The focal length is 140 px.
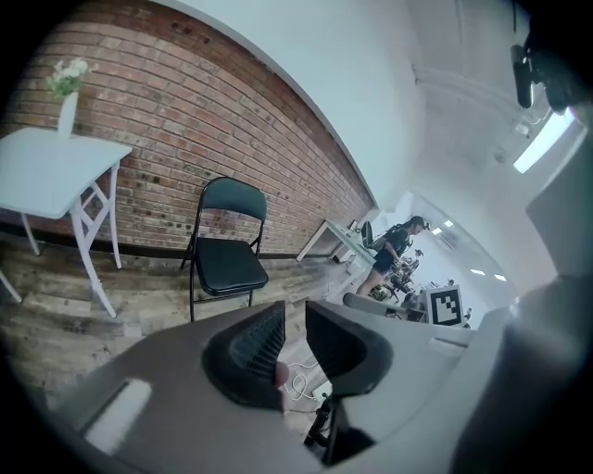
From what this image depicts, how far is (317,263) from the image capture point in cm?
237.8

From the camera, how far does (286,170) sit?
1.021m

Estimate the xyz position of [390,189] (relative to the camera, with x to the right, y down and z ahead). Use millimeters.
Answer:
(1644, -797, 2108)

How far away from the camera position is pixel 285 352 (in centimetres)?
85.1

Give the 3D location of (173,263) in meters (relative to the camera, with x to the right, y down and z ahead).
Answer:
(-0.946, 0.222, 0.864)

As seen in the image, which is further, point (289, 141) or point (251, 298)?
point (251, 298)

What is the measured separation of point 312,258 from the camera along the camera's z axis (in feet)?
7.881

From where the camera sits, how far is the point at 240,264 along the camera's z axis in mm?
787

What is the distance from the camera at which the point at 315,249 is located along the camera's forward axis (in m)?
2.278

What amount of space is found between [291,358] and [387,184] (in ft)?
8.245

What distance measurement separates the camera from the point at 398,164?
169.9 centimetres

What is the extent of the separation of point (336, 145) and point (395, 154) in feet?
3.396

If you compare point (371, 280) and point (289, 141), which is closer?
point (289, 141)

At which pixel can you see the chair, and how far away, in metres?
(228, 265), 0.723 metres

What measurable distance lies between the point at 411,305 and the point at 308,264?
203.9 centimetres

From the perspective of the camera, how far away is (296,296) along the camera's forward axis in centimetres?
142.2

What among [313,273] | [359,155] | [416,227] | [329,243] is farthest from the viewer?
[329,243]

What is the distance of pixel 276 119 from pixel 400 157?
6.304ft
